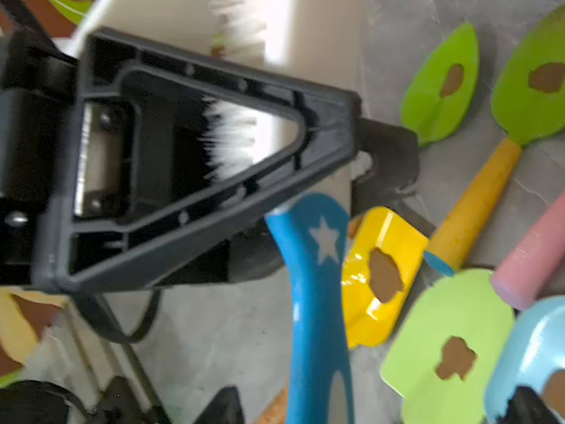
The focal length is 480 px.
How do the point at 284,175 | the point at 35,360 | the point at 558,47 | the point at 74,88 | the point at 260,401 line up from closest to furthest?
the point at 284,175 → the point at 74,88 → the point at 558,47 → the point at 260,401 → the point at 35,360

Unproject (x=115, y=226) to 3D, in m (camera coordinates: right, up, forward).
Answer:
(-0.041, -0.002, 0.134)

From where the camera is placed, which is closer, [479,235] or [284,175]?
[284,175]

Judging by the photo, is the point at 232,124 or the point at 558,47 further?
the point at 558,47

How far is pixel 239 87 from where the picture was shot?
0.128 meters

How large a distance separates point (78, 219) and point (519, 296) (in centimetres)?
22.8

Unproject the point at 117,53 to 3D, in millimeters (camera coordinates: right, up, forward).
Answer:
(-46, 43, 143)

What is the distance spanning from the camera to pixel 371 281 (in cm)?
37.1

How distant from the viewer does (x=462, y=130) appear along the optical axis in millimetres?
371

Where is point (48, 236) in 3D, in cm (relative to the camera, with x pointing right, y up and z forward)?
(-5.9, -0.5, 14.1)

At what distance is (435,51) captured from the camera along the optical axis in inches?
16.16

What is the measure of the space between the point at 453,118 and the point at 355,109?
29.2 centimetres

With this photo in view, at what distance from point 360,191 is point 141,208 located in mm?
60

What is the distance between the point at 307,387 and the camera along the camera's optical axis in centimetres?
12.0

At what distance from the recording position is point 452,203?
353 millimetres

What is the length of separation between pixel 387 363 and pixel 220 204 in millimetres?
242

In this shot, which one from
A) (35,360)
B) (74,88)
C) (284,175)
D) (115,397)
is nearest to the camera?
(284,175)

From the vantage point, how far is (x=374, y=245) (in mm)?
373

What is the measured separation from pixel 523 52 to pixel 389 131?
281 mm

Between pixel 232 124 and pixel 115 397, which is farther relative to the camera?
pixel 115 397

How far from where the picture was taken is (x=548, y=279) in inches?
11.13

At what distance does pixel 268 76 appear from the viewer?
123mm

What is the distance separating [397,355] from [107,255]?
0.242 meters
